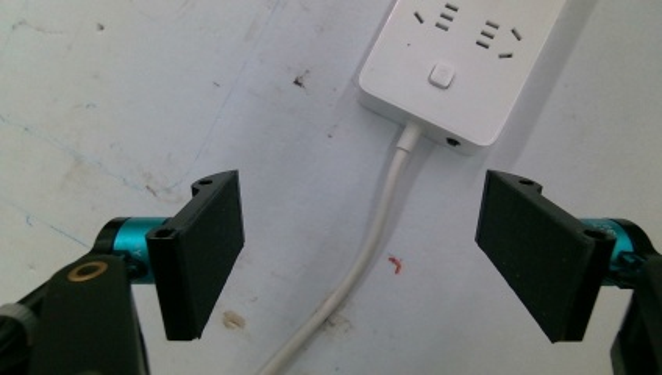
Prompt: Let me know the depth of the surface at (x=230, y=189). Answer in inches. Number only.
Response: 4.0

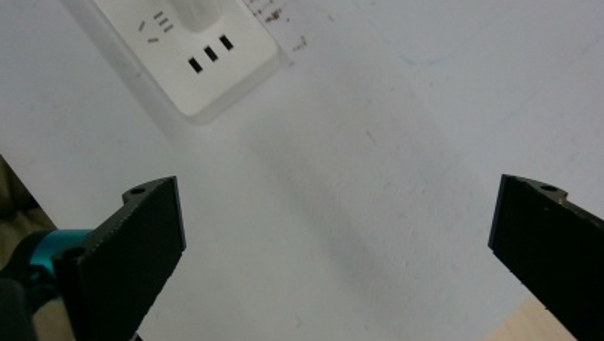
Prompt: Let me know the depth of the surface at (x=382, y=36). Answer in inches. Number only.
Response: 10.6

